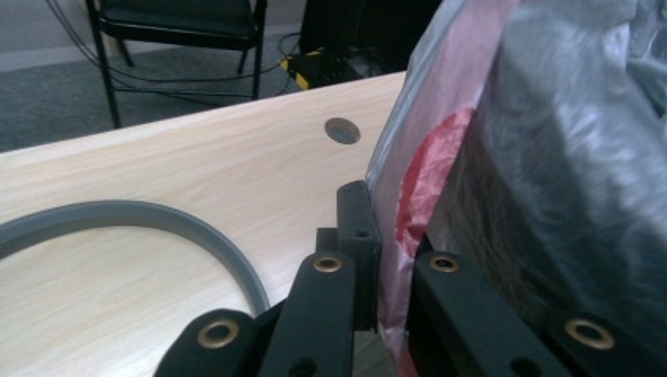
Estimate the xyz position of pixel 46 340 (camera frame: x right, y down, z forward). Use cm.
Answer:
(-19.9, 10.5, 23.5)

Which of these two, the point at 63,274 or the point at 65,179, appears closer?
the point at 63,274

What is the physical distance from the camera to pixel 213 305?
0.278 m

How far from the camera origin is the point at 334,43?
1581mm

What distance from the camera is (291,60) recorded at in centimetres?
161.5

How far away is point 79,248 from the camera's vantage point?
10.85 inches

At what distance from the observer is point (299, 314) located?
0.058 m

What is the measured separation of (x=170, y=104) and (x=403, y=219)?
4.571ft

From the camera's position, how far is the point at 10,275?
0.825ft

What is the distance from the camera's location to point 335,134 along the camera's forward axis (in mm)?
448

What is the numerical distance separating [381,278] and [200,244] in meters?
0.258

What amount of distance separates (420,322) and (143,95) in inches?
57.20

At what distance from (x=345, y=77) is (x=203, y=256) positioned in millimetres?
1428

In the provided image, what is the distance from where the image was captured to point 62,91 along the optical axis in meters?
1.180

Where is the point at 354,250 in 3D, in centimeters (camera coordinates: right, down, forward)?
(0.5, 1.5, 8.0)

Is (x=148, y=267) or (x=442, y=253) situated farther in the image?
(x=148, y=267)

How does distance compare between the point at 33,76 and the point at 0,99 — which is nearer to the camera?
the point at 0,99

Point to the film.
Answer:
[409,204]
